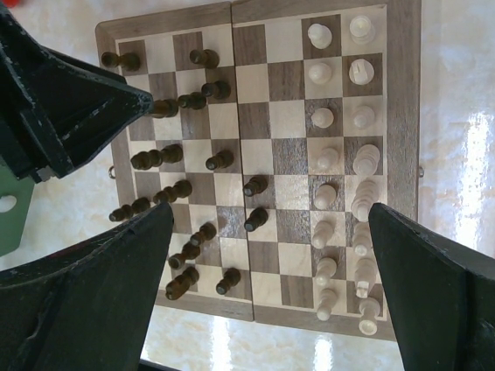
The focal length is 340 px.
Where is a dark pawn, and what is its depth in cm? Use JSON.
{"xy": [232, 276], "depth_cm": 31.4}
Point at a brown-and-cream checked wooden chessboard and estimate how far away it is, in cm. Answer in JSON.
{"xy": [257, 34], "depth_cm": 27.5}
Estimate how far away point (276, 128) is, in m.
0.28
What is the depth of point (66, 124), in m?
0.21
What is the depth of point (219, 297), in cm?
33.5
